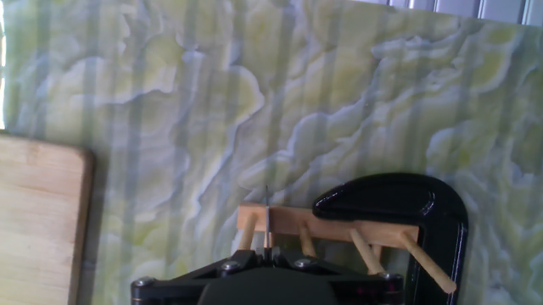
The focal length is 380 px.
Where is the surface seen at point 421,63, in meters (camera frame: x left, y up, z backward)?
(-0.126, 0.073, -0.329)

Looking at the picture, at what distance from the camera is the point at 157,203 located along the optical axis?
1.114 ft

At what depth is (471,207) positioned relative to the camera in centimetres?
34.7

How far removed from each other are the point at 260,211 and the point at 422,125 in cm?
16.0

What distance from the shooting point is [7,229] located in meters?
0.322

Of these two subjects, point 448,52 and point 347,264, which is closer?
point 448,52

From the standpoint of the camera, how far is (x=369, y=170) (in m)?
0.340

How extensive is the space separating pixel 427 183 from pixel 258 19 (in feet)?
0.656

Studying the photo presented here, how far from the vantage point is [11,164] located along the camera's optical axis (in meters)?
0.315

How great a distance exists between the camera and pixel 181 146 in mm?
333

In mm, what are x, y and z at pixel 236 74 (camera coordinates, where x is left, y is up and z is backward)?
(32, 64, -326)

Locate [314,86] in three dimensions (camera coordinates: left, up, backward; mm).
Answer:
(-35, 54, -329)

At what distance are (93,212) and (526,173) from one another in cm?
38.6

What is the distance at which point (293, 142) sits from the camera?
33.5 centimetres

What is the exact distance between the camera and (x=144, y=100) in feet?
1.074

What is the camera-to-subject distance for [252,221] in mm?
308

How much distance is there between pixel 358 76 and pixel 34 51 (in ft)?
0.893

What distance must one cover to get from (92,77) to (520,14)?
368mm

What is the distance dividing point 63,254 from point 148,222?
72 millimetres
